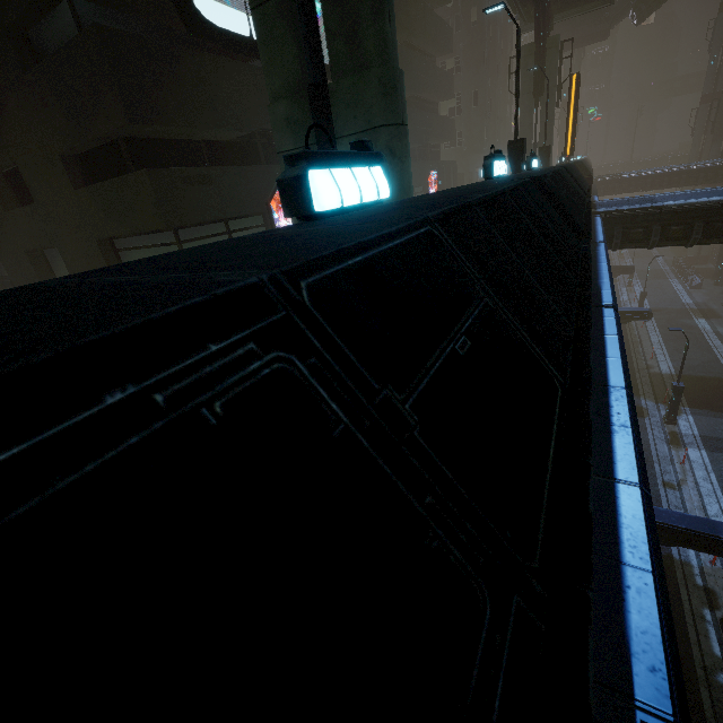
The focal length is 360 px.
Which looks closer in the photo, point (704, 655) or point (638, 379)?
point (704, 655)

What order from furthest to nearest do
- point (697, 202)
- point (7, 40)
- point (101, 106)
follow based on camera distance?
point (697, 202), point (7, 40), point (101, 106)

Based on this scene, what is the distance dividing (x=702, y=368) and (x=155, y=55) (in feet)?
111

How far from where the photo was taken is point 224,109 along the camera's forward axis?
1139 centimetres

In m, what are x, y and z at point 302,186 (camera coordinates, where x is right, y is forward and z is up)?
(-0.38, 2.29, 1.10)

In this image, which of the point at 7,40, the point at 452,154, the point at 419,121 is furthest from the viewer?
the point at 452,154

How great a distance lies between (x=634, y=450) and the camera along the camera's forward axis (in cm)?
307

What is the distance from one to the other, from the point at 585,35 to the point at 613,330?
5342cm

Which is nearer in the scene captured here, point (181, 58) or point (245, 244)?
point (245, 244)

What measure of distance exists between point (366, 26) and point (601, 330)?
5.11 metres

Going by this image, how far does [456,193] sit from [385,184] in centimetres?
61

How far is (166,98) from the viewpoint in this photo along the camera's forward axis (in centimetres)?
984

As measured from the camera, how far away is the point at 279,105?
5.44 meters

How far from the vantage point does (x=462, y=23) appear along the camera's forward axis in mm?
32344

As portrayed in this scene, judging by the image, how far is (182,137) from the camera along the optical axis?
11.4m

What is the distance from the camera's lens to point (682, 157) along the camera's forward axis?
2889 inches

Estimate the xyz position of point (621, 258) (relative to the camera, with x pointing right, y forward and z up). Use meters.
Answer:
(38.60, 53.59, 15.32)

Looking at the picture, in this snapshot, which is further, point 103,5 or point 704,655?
point 704,655

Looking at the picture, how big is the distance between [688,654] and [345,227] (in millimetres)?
16976

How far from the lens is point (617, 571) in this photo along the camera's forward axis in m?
2.21

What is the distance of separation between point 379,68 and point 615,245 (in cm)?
1625

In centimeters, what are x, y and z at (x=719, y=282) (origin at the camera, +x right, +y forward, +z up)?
(3743, 3784, 822)

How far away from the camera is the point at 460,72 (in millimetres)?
33969
